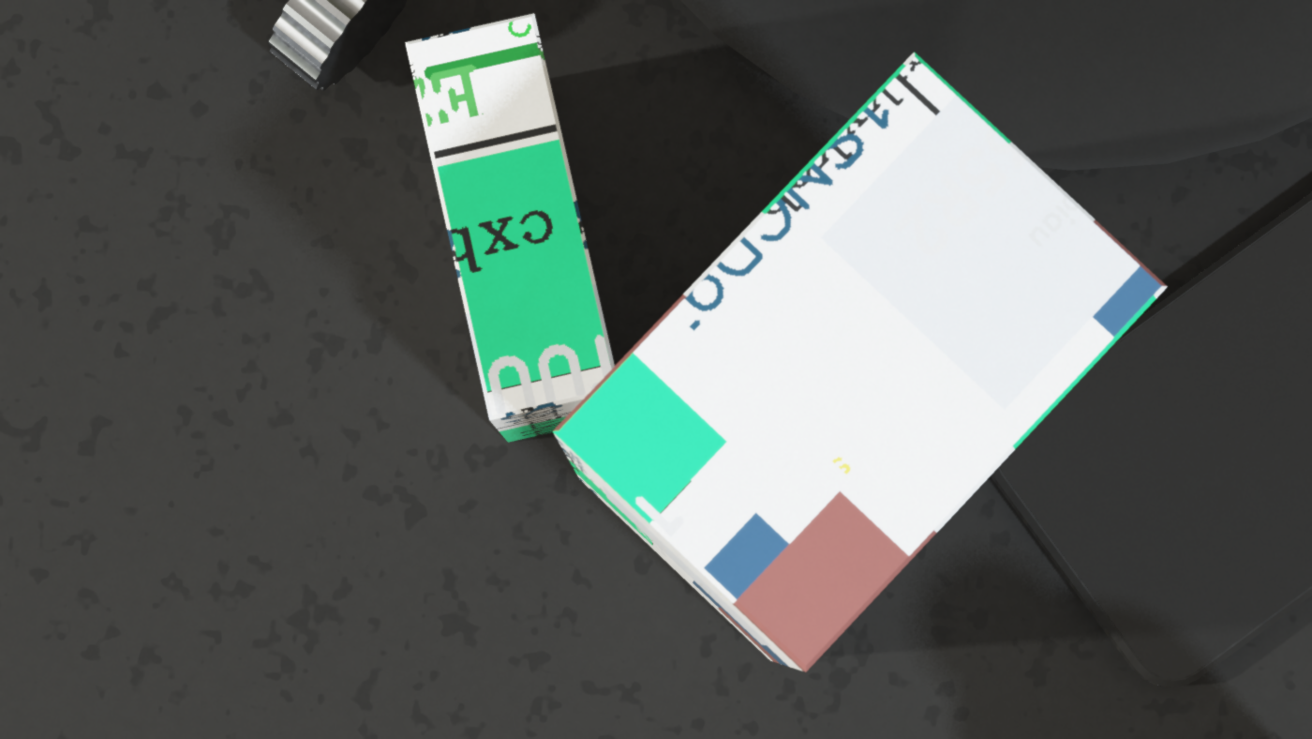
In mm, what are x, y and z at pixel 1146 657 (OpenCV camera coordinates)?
(114, 67, 640)

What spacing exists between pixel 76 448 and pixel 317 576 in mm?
65

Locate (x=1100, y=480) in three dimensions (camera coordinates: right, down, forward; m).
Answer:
(0.104, 0.026, 0.643)

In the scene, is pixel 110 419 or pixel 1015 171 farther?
pixel 110 419

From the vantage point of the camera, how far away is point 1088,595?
641mm

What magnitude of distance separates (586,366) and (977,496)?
11.8cm

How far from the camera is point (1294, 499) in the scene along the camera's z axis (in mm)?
643

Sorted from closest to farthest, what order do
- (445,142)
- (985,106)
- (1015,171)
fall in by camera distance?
(1015,171), (445,142), (985,106)

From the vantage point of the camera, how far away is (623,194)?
65.8 cm

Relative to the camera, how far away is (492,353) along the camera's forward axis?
1.913 ft

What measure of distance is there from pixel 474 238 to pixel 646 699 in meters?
0.13

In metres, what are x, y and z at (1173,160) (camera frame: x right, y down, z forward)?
(0.121, -0.049, 0.640)

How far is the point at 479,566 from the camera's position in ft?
2.13

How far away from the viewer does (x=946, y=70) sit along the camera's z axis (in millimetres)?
647

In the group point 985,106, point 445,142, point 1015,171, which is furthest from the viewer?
point 985,106

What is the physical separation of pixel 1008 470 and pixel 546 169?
137 mm

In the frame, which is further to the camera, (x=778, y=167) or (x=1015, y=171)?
(x=778, y=167)

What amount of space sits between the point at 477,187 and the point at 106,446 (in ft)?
0.42

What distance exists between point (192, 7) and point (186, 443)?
0.10 m

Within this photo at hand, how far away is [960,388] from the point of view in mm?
491

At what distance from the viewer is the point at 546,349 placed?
22.96 inches

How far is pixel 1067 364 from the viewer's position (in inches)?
19.33

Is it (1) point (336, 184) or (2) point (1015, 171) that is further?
(1) point (336, 184)
